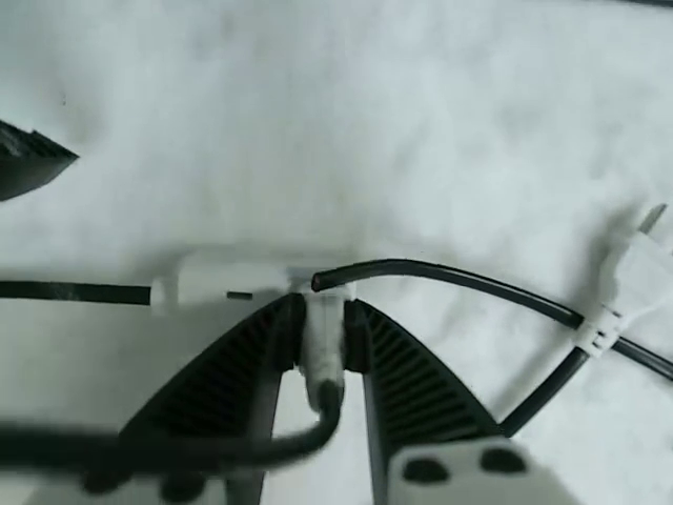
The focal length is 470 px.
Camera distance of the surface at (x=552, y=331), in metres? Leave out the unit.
0.156
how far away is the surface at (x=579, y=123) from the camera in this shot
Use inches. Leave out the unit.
6.1
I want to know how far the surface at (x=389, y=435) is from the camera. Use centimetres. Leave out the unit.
8.7
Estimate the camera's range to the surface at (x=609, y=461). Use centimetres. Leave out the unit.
15.7
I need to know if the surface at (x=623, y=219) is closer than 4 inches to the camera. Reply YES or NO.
NO.
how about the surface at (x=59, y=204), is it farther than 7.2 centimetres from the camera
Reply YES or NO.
YES.
